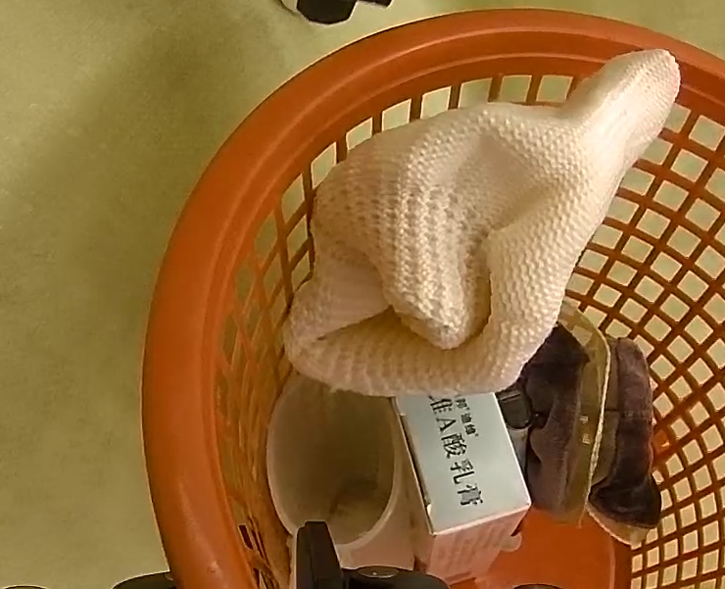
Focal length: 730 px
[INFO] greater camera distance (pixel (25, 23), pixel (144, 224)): Pixel (144, 224).
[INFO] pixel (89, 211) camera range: 17.3 cm.
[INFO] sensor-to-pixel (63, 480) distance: 16.2 cm.
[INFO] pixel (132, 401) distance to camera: 18.1 cm.
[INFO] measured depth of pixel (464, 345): 14.2 cm.
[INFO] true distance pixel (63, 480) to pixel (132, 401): 2.9 cm.
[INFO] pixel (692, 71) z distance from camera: 16.3 cm.
